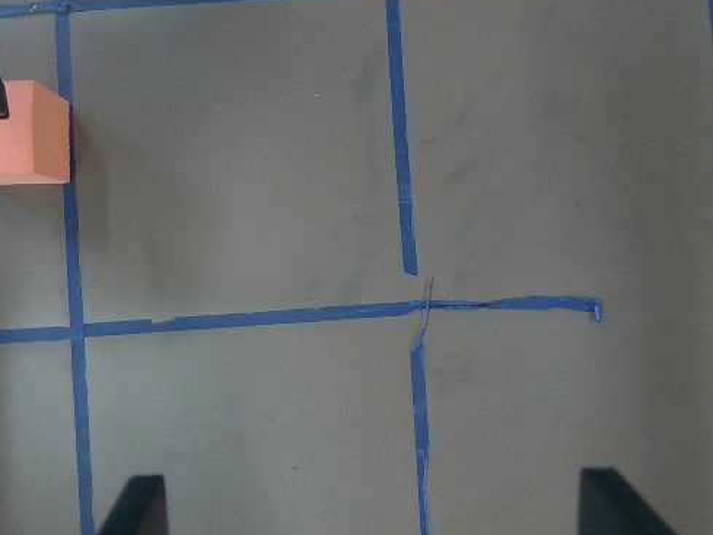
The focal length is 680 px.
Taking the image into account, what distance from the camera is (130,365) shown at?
1.587 feet

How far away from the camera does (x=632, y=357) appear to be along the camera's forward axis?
0.50 meters

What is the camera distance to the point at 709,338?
0.50m

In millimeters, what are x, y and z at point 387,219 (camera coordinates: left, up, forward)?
(-22, 35, 492)

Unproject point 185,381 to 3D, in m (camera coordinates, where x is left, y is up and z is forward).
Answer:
(0.123, -0.082, 0.486)

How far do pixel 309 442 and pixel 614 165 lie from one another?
297 mm

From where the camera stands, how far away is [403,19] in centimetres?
49.1

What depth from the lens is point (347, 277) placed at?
491 millimetres

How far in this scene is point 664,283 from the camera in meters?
0.50

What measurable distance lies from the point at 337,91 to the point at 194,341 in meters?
0.21

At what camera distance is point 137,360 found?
1.588 ft

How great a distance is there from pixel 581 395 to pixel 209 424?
0.879 feet

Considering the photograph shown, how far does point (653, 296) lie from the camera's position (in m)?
0.50

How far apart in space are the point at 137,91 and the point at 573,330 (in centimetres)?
36.1

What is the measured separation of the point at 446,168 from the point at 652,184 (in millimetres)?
149

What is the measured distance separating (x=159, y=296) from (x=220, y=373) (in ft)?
0.23

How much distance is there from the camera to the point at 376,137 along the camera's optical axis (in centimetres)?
49.1

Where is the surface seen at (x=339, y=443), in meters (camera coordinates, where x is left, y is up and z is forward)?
(0.013, -0.127, 0.491)
